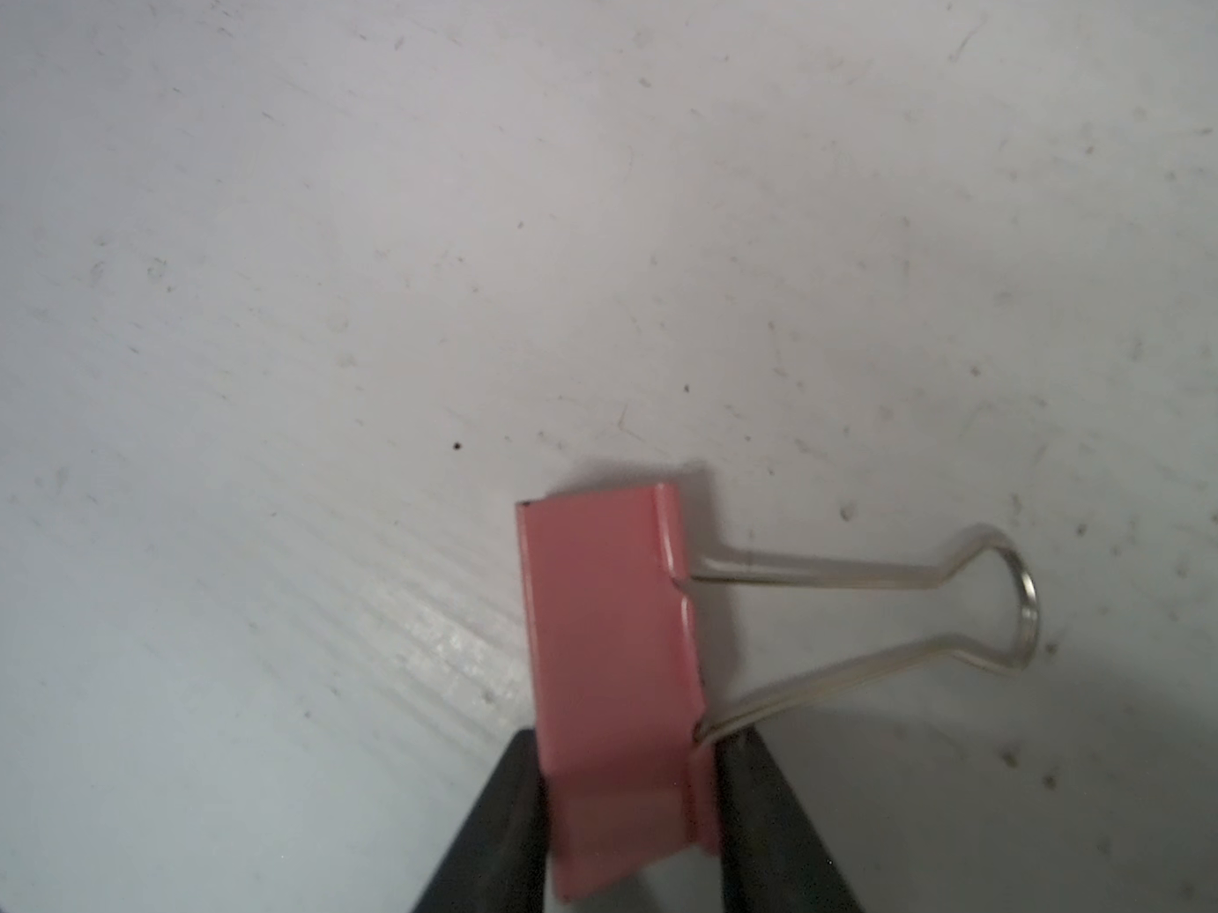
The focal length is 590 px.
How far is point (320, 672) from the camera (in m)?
0.10
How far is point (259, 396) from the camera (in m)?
0.11
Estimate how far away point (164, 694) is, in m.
0.11
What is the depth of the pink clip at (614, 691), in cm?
8.9
